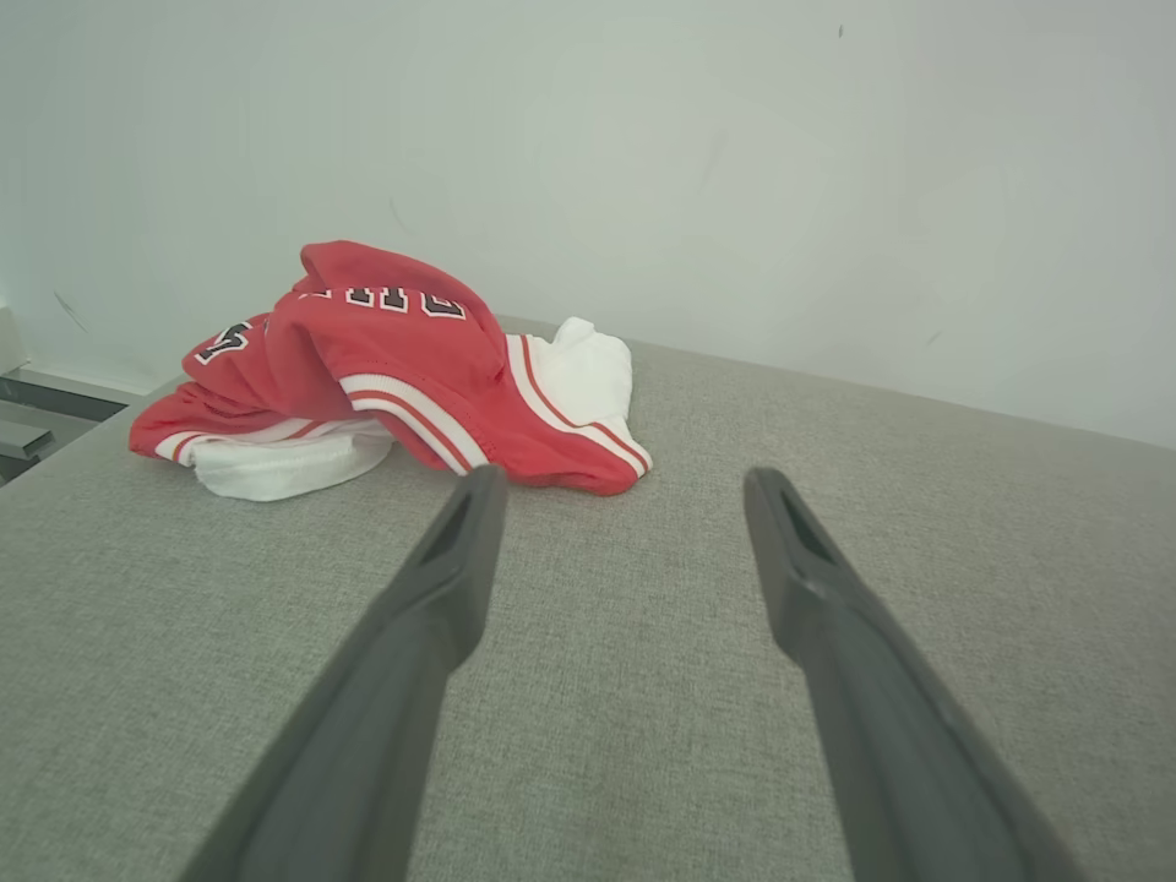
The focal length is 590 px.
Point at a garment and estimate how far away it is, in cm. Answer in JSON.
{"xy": [376, 359], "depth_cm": 25.0}
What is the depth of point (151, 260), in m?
0.694
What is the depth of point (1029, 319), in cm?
59.1
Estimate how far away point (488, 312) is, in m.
0.336
